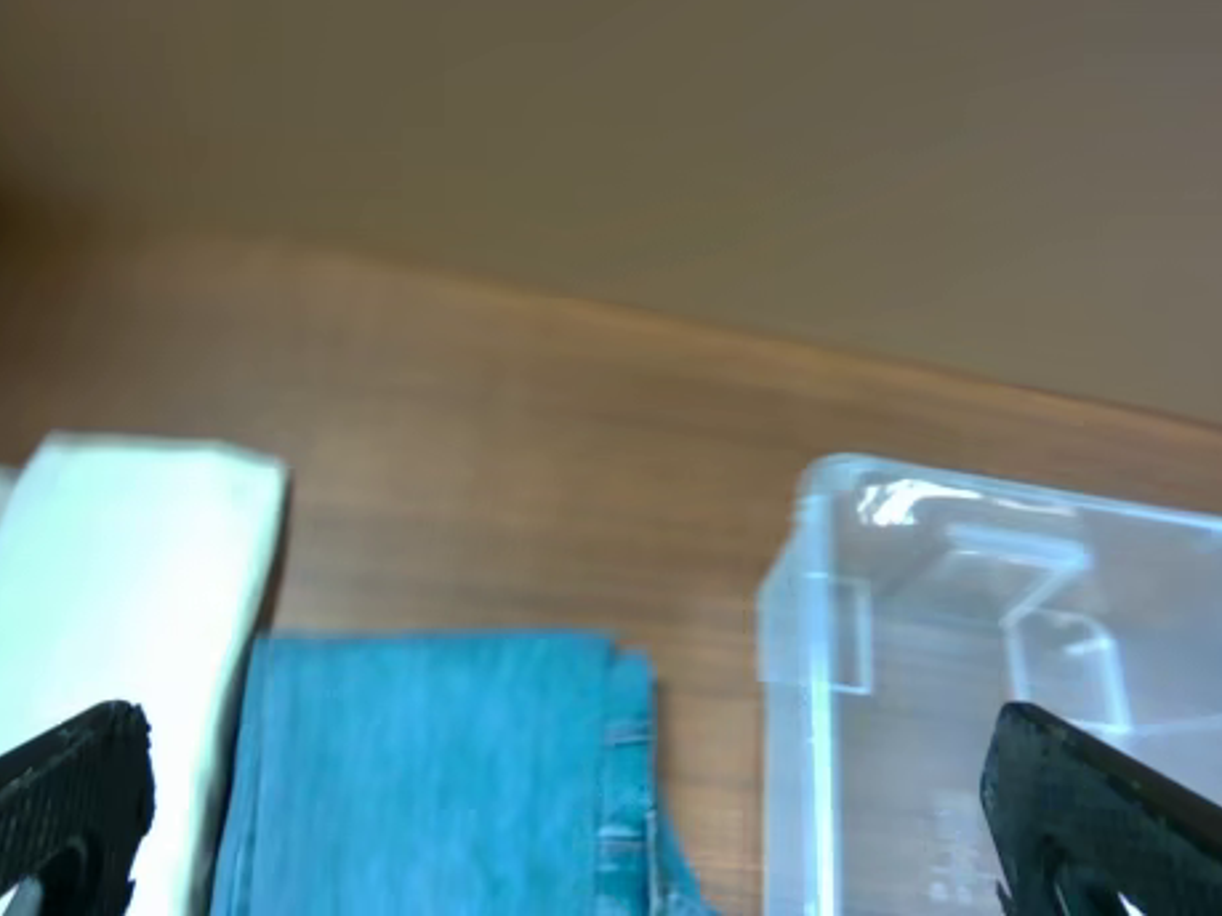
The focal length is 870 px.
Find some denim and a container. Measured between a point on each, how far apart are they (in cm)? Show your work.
Denim: at (445, 784), depth ≈ 44.8 cm
Container: at (973, 592), depth ≈ 55.5 cm
Offset in the image plane ≈ 33.3 cm
Depth offset = 55.5 - 44.8 = 10.7 cm
Total distance = √(offset in the image plane² + depth offset²) = √(33.3² + 10.7²) = 35.0 cm
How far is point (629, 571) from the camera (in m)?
0.565
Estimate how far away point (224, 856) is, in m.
0.415
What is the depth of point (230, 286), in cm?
64.1
